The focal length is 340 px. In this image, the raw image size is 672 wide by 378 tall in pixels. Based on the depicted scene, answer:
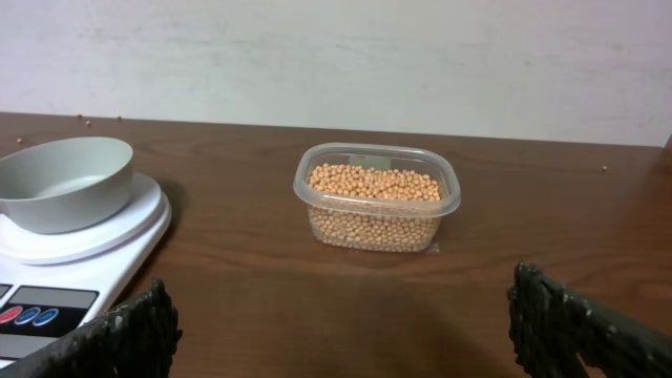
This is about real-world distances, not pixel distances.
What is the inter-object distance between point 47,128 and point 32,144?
62mm

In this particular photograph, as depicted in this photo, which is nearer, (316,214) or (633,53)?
(316,214)

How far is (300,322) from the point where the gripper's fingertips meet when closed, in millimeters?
198

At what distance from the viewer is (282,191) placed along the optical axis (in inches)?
17.22

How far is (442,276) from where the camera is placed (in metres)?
0.32

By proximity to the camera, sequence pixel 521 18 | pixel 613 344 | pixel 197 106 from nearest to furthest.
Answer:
pixel 613 344
pixel 521 18
pixel 197 106

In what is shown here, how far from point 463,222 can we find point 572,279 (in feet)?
0.38

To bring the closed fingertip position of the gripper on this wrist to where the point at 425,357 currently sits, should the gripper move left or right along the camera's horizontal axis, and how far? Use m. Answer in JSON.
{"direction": "right", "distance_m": 0.070}

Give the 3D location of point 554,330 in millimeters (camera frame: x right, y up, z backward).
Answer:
(48, -31, -73)

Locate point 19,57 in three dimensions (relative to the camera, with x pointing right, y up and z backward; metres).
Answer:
(-0.532, 0.221, -0.574)

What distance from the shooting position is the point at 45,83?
23.41 inches

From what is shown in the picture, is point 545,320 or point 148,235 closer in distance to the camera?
point 545,320

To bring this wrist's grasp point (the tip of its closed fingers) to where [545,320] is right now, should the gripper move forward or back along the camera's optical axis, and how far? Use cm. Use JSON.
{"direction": "back", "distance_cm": 1.9}

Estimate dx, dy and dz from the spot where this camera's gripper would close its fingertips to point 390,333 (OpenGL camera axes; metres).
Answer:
(0.046, -0.081, -0.175)

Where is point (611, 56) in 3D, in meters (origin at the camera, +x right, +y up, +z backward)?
(0.428, 0.201, -0.518)

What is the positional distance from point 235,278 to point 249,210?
0.350 ft

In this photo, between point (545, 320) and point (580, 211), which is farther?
point (580, 211)

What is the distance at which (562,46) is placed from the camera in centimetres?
51.5

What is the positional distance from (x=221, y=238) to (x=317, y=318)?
0.464 ft

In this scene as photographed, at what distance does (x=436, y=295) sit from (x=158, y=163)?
1.352ft

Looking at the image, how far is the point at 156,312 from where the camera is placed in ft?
0.30

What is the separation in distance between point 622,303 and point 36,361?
40.0cm

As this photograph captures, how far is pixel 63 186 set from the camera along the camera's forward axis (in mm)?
350

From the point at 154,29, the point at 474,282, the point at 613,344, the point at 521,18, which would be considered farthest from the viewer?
the point at 154,29

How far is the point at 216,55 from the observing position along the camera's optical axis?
0.55m

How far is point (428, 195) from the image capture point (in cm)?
35.1

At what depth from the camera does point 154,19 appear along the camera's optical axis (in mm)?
530
